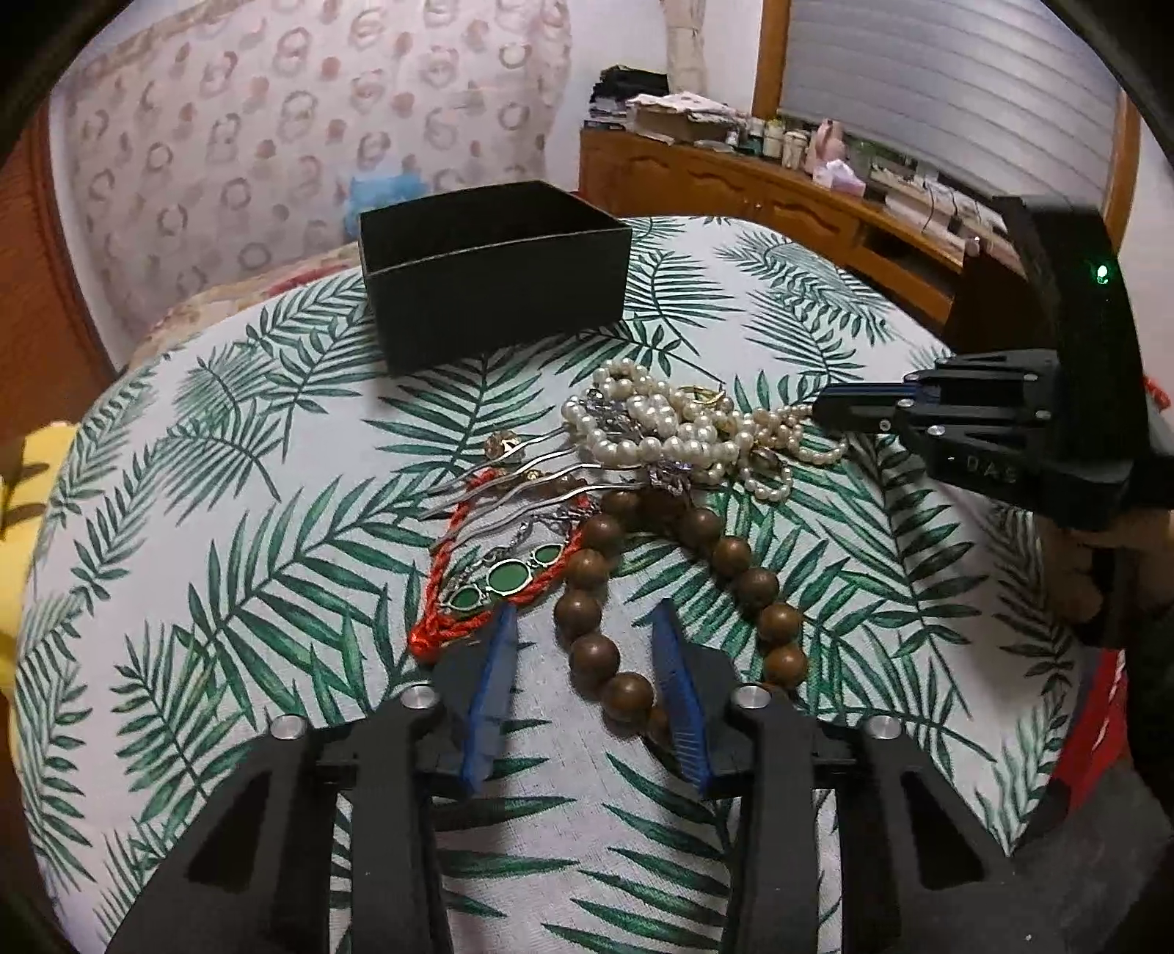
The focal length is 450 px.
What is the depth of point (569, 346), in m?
0.22
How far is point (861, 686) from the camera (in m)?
0.12
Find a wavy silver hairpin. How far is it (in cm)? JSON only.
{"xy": [442, 488], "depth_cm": 15.8}
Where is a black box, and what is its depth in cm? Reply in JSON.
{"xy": [467, 273], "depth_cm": 17.4}
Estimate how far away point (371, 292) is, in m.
0.16
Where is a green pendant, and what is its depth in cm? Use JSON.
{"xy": [507, 577], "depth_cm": 13.5}
